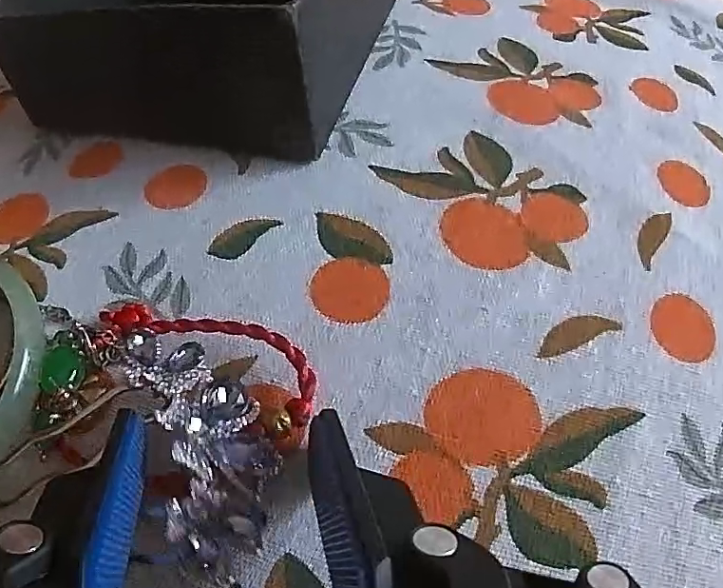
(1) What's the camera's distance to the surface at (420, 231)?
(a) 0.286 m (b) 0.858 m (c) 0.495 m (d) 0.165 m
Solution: (d)
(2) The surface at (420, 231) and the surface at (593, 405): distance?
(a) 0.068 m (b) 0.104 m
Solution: (a)
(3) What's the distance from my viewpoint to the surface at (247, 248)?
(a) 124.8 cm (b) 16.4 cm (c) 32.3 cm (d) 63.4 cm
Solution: (b)
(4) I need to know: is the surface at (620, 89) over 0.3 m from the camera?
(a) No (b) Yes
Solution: (a)
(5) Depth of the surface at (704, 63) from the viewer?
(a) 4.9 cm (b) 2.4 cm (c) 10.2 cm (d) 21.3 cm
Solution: (d)
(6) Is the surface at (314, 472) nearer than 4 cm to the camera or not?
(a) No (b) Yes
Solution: (a)
